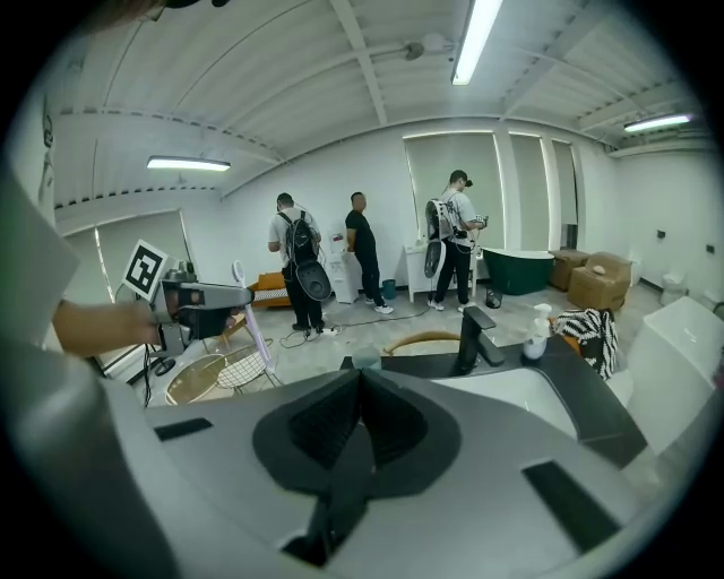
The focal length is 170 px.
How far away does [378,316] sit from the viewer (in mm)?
2245

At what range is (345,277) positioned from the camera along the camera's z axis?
2.644 m

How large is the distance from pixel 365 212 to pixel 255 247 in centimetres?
241.6

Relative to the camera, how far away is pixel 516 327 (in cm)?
140.3

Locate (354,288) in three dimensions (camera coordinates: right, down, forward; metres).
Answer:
(-0.121, 0.005, 2.863)

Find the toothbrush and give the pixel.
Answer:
[250,322]

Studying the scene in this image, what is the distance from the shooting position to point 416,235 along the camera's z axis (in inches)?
101.22

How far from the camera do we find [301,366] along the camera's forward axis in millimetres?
1566

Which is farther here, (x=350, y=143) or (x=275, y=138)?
(x=350, y=143)

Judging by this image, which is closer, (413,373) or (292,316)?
(413,373)

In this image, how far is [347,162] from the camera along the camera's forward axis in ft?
7.806

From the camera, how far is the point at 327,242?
9.545 ft

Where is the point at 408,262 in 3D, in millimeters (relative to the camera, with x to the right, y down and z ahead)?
(643, -352, 2272)

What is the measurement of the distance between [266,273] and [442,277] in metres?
3.341

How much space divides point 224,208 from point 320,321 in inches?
140.40

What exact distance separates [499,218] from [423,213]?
4.171ft

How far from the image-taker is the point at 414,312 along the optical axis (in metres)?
2.146

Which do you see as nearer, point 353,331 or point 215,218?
point 353,331
